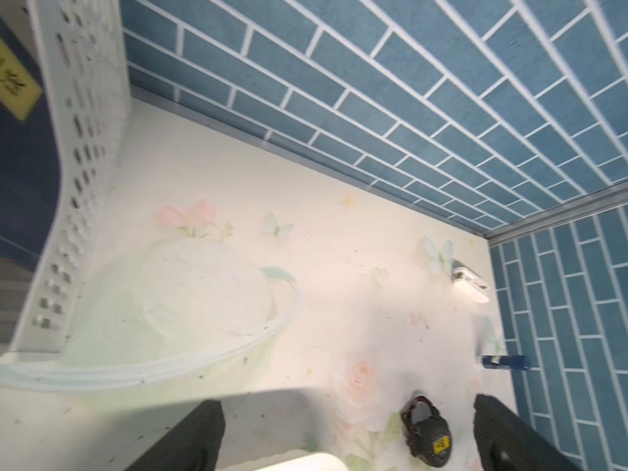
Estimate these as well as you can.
> How far would the fingers have to move in a straight line to touch the black tape measure in cm? No need to be exact.
38 cm.
